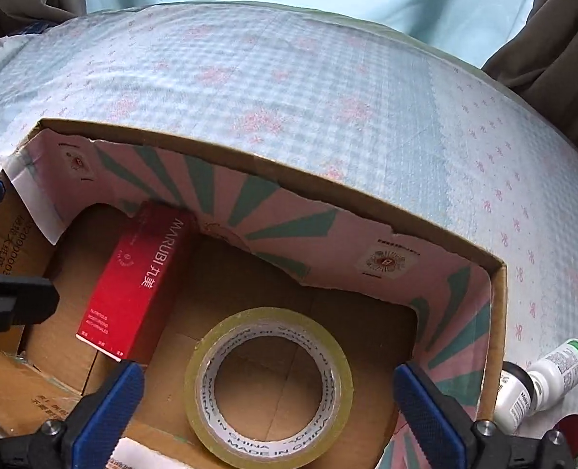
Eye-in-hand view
The z-distance from the camera to pixel (182, 151) is 0.14 m.
Seen from the camera, pixel (353, 112) lies at a depth of 0.30 m.
Judging by eye, pixel (246, 61) is 0.34 m from the camera.
